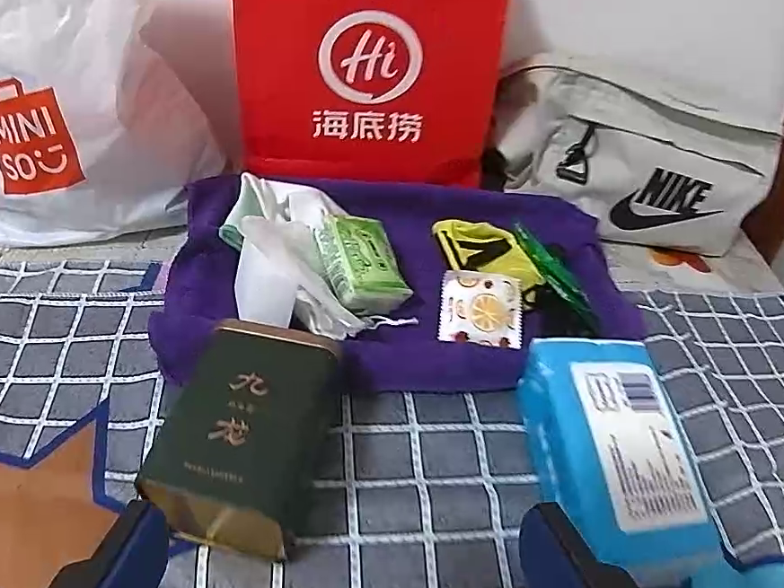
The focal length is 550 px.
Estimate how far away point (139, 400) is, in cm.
35.7
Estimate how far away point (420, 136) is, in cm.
46.6
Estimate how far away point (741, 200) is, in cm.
47.4
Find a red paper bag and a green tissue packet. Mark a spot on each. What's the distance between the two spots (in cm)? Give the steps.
Red paper bag: at (365, 30), depth ≈ 39.1 cm
Green tissue packet: at (360, 265), depth ≈ 39.2 cm
Offset in the image plane ≈ 20.2 cm
Depth offset = 39.2 − 39.1 = 0.1 cm
Straight-line distance = √(offset in the image plane² + depth offset²) = √(20.2² + 0.1²) = 20.2 cm
